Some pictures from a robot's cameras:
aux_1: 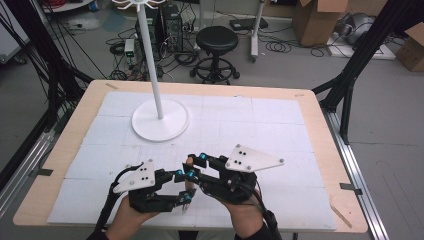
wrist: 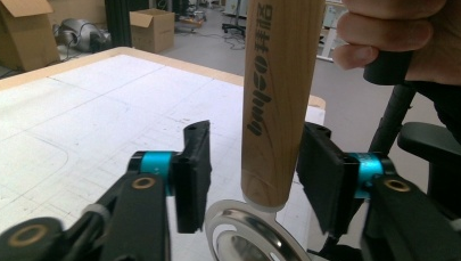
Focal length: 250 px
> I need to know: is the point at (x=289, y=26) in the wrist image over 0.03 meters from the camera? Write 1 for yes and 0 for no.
1
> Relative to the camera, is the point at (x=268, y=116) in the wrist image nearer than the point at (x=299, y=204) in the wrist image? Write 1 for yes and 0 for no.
1
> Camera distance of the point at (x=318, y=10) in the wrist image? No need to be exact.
Roughly 0.07 meters
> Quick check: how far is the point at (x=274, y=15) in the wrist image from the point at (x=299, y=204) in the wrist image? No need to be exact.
Roughly 0.25 meters
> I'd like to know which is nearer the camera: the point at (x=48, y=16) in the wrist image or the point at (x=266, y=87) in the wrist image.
The point at (x=266, y=87) in the wrist image
